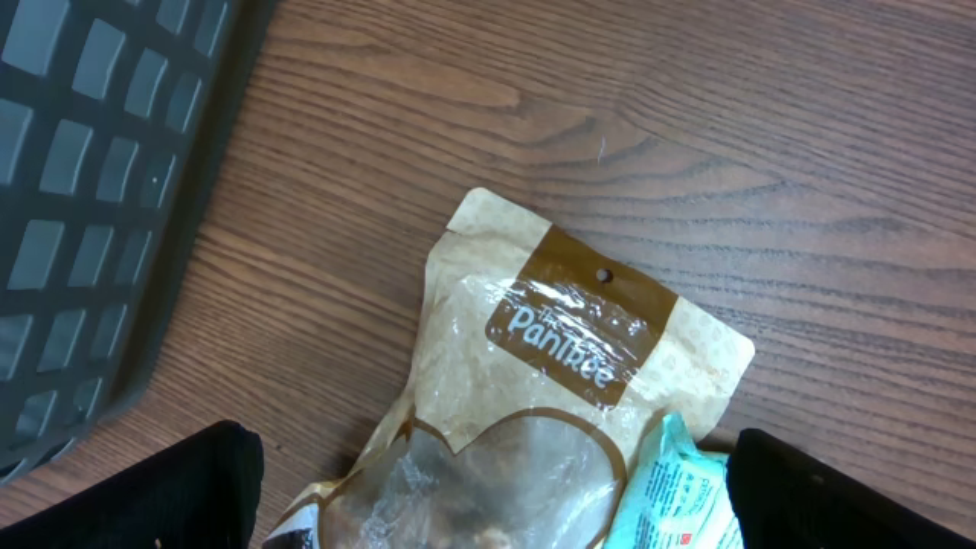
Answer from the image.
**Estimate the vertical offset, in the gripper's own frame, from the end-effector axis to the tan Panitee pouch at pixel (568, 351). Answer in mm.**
Move the gripper 57 mm down.

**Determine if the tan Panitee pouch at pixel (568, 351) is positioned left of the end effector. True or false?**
False.

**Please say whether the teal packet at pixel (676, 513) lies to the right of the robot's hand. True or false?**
True.

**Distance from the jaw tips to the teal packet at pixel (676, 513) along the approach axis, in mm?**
Roughly 70 mm ahead of the tips.

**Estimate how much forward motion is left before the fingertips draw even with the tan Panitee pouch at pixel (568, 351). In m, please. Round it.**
About 0.11 m, forward only.

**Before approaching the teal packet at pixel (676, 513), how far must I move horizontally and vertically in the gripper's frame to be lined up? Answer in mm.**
You'd move 78 mm right and 107 mm down.

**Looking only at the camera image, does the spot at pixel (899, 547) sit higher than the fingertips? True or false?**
False.

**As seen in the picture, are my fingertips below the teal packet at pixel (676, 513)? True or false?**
False.

